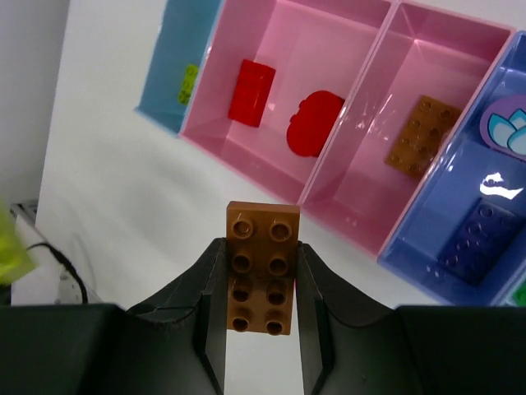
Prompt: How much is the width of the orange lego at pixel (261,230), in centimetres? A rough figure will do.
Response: 2

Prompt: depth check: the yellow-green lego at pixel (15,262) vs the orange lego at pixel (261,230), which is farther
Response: yellow-green lego

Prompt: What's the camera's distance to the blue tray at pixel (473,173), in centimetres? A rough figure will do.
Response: 26

